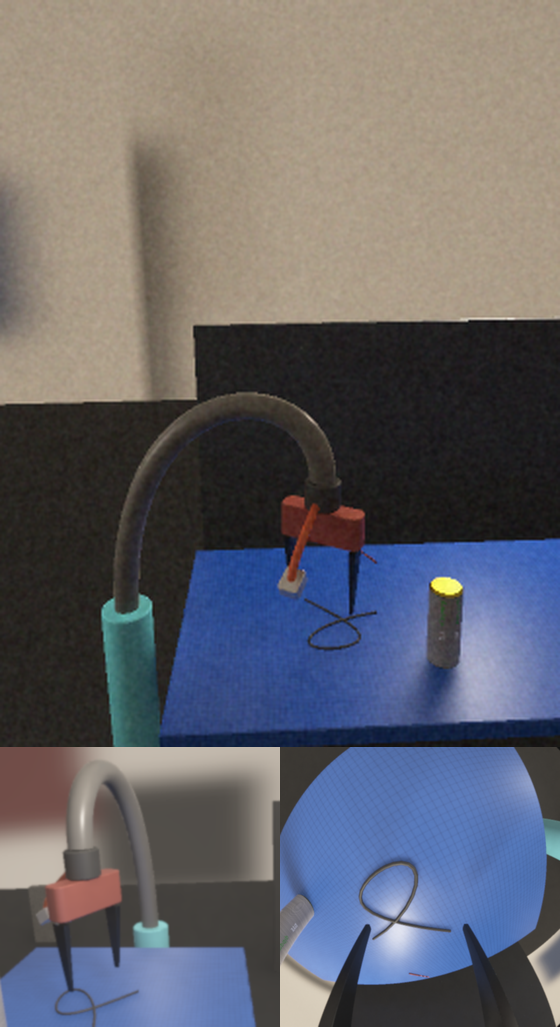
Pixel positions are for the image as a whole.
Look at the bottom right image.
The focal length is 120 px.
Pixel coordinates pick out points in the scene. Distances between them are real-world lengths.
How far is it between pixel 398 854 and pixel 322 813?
0.115 metres

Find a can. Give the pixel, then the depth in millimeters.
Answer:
(293,927), 106 millimeters

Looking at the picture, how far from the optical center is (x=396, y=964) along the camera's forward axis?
0.822 ft

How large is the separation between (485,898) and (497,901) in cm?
2.7

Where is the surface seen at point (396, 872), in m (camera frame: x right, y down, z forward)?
(-0.028, -0.017, 0.140)

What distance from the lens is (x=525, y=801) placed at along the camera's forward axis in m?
0.093

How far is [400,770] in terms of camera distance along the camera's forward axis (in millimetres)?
84

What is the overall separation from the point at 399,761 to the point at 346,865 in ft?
0.451

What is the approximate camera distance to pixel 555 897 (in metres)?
1.278

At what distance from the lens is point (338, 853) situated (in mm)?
124

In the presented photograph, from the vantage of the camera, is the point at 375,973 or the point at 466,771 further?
the point at 375,973

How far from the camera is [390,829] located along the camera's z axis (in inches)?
4.58

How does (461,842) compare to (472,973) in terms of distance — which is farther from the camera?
(472,973)

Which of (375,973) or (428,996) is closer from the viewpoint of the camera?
(375,973)

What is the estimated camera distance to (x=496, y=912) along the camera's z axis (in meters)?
0.182

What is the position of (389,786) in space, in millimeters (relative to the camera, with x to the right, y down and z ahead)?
(-31, -103, 93)

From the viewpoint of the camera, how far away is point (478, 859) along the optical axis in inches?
5.33

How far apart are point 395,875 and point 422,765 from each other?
13.1 cm
